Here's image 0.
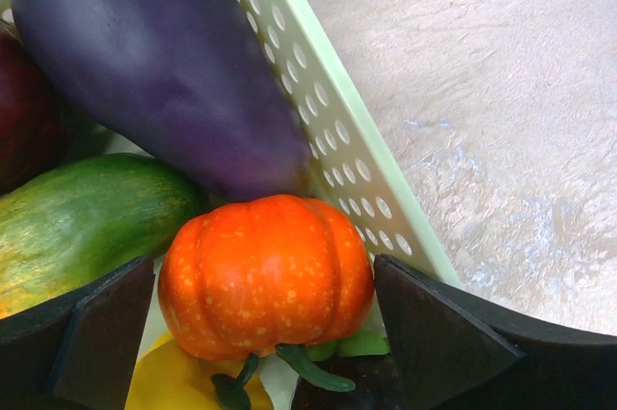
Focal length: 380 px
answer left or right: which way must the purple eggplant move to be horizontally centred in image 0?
right
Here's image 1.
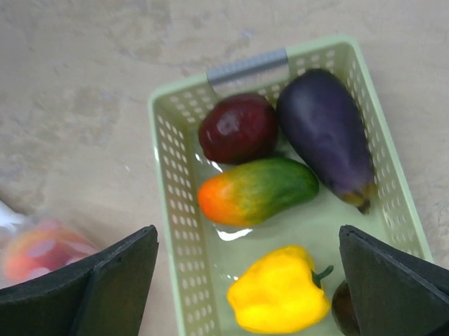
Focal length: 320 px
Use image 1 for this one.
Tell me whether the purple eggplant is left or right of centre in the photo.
right
